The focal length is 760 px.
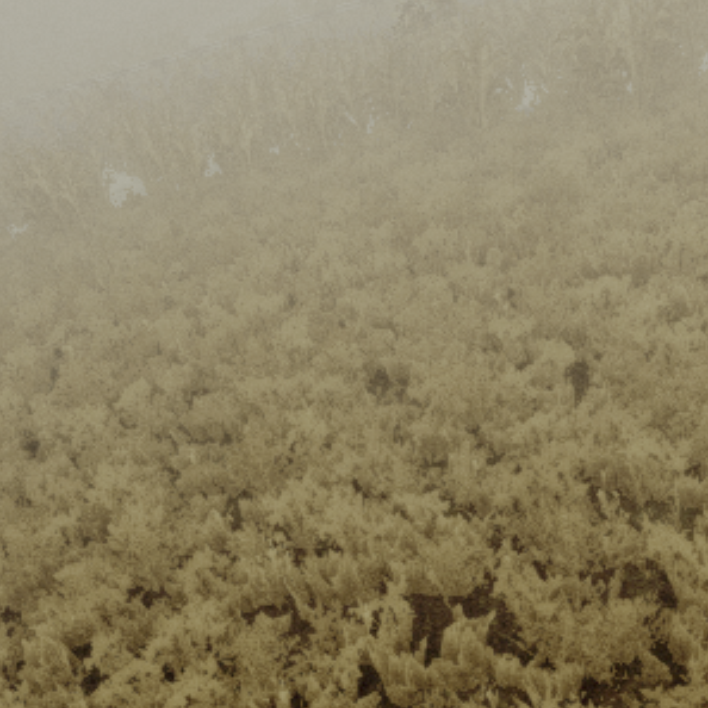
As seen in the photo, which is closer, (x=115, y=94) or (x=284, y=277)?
(x=284, y=277)

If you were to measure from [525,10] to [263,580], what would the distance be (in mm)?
15105

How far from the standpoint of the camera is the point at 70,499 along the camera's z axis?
7021mm

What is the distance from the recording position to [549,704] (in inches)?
168

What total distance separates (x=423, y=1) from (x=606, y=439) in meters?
16.4

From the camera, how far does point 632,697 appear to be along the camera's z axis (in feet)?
15.8

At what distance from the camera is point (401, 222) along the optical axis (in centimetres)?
1112

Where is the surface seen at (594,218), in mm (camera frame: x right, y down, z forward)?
(2905, -1628, 10357)

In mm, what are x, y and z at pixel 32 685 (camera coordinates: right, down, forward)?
(-2568, 2642, 5531)

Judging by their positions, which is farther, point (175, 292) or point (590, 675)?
point (175, 292)

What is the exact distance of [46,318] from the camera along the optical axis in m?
11.9

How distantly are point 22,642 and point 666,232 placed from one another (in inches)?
328

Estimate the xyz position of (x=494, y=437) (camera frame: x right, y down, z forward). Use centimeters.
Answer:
(122, 79, 712)

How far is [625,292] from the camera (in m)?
8.40

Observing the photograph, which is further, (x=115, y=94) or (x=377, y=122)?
(x=115, y=94)

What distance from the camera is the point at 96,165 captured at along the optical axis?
18.8 m

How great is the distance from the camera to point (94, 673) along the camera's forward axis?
18.7ft

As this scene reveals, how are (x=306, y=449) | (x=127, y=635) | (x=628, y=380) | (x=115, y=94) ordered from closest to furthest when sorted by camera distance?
(x=127, y=635) < (x=628, y=380) < (x=306, y=449) < (x=115, y=94)

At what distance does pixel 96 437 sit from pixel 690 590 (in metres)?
6.16

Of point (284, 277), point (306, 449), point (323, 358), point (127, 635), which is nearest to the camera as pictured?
point (127, 635)

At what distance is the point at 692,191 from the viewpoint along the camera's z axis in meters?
10.7

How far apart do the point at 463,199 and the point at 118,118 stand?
14546 mm

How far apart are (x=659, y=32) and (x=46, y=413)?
36.0ft
